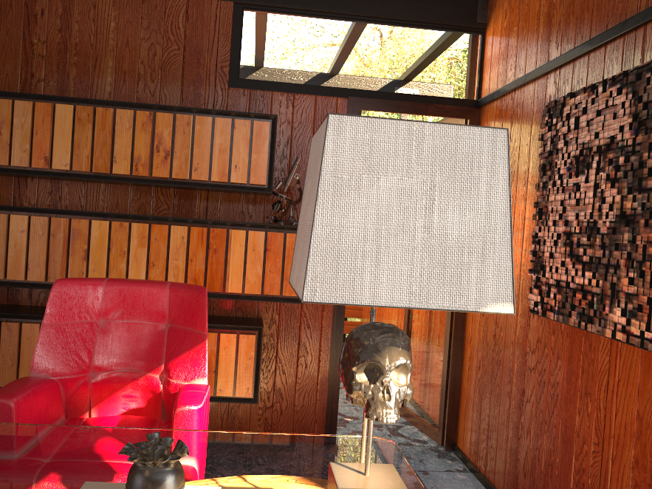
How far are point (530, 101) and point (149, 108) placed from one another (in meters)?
1.80

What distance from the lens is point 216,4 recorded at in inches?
137

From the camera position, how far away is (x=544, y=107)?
2.85 metres

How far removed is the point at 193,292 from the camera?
7.85ft

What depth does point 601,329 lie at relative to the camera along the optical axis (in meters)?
2.14

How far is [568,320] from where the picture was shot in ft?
7.78

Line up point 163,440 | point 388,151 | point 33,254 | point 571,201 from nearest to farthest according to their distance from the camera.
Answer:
point 388,151 < point 163,440 < point 571,201 < point 33,254

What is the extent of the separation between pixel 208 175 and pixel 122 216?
46cm

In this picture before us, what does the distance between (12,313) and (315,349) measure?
60.8 inches

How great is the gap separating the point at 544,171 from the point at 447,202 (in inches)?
73.2

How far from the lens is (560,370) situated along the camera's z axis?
255 centimetres

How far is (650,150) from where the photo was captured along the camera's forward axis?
1.95 metres

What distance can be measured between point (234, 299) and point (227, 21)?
4.88 ft

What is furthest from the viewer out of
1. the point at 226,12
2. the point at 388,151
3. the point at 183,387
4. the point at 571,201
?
the point at 226,12

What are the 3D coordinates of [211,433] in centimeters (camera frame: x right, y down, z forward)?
(-30, 50, 174)

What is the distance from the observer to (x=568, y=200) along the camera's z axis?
7.95 feet

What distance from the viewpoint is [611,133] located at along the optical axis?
2.17 meters

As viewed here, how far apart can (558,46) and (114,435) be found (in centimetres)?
228

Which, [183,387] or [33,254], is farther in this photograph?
[33,254]

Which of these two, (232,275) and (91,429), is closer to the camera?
(91,429)

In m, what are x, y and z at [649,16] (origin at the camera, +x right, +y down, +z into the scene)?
(1.02, -0.72, 2.08)

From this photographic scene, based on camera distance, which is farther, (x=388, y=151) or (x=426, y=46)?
(x=426, y=46)

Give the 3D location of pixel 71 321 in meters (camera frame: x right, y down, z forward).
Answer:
(-0.91, 0.28, 2.33)
